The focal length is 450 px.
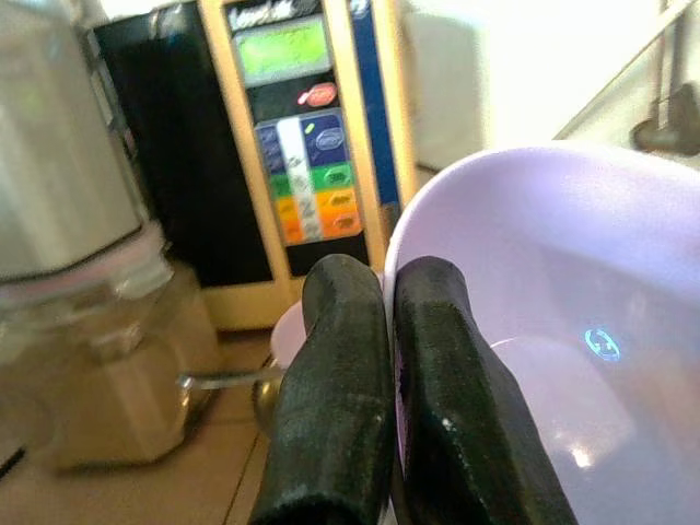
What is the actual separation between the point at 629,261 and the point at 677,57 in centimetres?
40.4

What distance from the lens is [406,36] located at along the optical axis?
0.458 m

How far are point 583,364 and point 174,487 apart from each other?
0.257m

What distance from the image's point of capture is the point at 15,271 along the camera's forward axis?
241mm

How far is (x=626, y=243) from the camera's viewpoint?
15.1cm

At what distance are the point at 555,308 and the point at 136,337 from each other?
0.771ft

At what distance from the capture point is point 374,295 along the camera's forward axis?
0.083 m

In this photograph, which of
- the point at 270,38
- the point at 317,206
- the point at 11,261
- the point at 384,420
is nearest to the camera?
the point at 384,420

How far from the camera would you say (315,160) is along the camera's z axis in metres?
0.344

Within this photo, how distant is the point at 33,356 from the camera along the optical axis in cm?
26.1

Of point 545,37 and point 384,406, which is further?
point 545,37

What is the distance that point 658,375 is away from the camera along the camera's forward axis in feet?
0.501

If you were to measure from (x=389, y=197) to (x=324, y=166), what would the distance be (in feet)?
0.188

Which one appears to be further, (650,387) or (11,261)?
(11,261)

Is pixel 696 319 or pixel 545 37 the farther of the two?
pixel 545 37

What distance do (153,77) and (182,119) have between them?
1.40 inches

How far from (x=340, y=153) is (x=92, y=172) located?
170 millimetres

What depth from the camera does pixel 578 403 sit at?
6.05 inches

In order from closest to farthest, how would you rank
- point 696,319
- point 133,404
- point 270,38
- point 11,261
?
point 696,319
point 11,261
point 133,404
point 270,38

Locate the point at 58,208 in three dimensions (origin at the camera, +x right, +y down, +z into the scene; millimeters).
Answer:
(-162, -30, 243)

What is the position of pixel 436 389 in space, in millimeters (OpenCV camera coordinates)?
(12, 17, 61)

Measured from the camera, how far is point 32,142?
0.231 meters

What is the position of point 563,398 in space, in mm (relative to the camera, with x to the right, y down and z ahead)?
(75, 48, 154)
